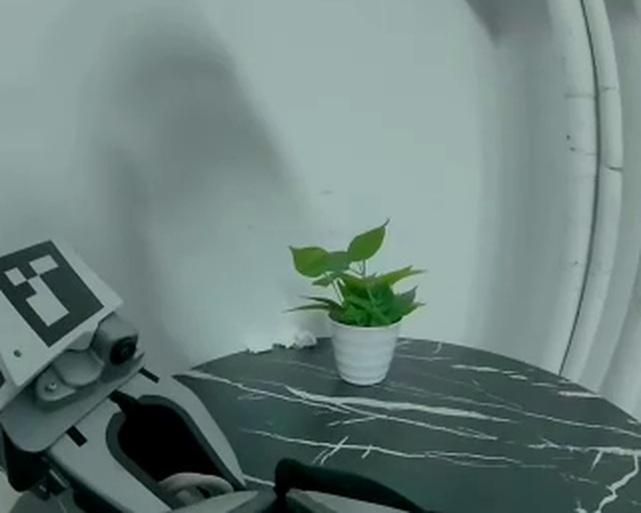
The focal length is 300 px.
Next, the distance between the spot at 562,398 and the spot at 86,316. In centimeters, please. 56.4 cm
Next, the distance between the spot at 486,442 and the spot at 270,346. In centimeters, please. 39.8 cm
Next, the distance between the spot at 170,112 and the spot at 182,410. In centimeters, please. 45.9 cm
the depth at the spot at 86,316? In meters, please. 0.133 m
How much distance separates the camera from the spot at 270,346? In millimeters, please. 549 mm
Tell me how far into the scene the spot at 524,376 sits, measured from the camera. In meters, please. 0.428 m
